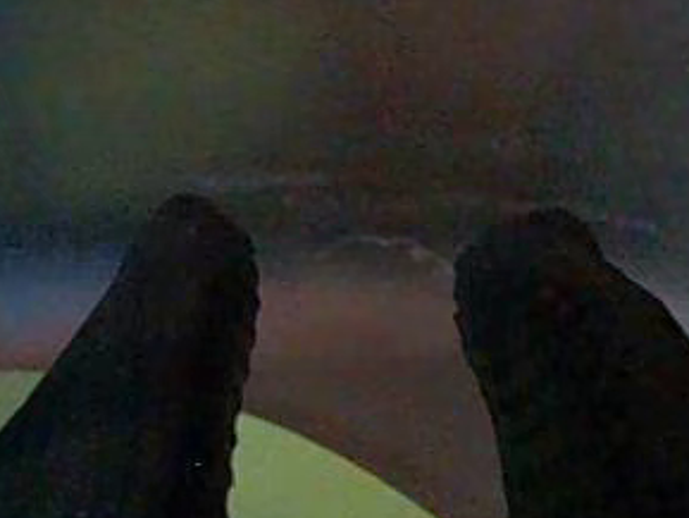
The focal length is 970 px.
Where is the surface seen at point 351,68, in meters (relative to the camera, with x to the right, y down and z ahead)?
(0.002, -0.063, 0.310)

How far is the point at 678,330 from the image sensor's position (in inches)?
3.30

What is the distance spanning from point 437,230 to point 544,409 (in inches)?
11.44

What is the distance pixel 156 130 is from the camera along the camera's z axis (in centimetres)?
30.5

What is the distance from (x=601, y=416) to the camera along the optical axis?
0.073 m

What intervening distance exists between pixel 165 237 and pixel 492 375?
33 mm

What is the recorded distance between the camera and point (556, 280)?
8.6 centimetres

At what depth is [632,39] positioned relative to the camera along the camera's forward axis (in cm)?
32.0

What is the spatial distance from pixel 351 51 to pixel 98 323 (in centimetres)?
24.2

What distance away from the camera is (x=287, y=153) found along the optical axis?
32.7 cm

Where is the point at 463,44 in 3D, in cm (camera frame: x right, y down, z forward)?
(3.9, -7.1, 31.5)

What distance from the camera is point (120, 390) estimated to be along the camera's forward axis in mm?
69

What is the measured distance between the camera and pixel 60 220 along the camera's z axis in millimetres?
317

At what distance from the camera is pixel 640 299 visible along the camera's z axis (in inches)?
3.37

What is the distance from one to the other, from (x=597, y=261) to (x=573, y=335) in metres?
0.014

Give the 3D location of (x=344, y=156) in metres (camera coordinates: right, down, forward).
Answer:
(-0.001, -0.036, 0.334)

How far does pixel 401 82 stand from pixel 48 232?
12.9 cm
